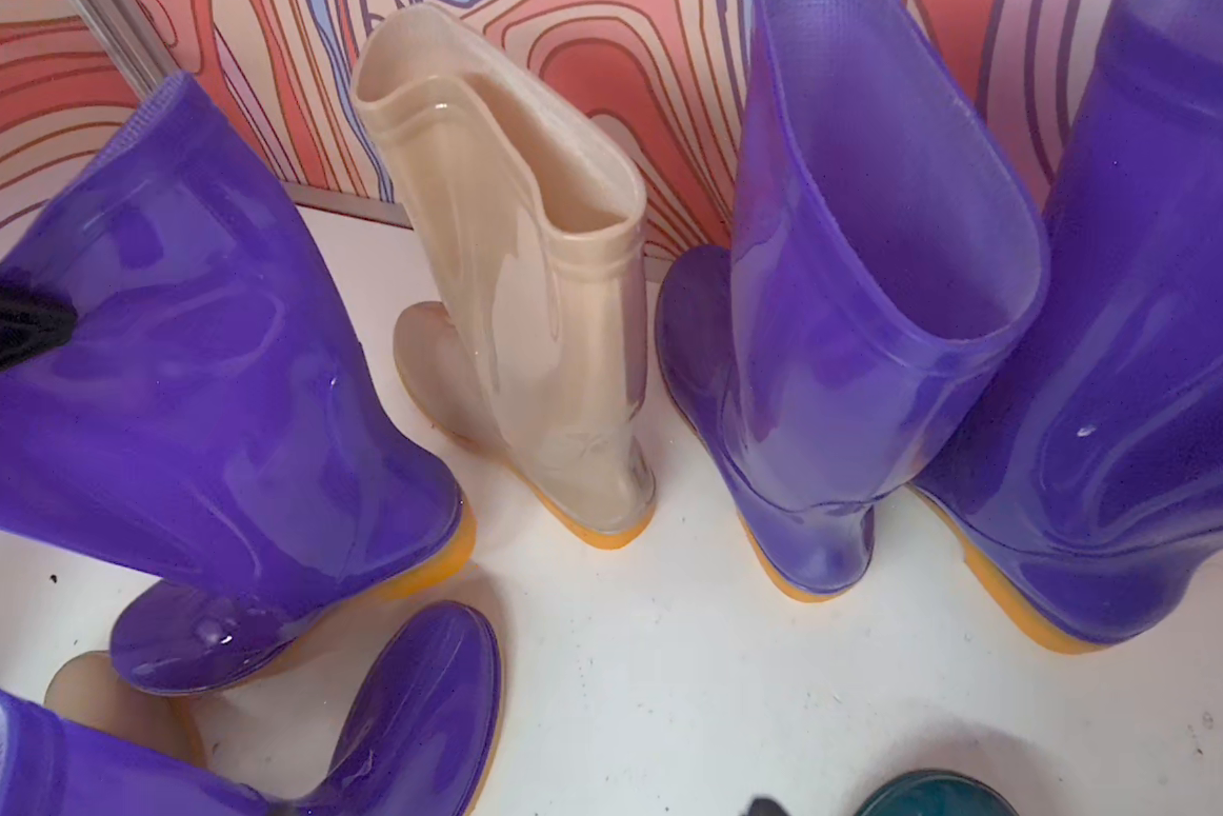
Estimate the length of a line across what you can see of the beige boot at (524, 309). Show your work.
Actual size ≈ 25.7 cm
Opposite edges: (482, 39), (557, 515)
Size in pixels = √((557 − 482)² + (515 − 39)²) = 482 px
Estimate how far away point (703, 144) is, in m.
0.485
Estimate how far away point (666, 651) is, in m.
0.417
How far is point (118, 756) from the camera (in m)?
0.209
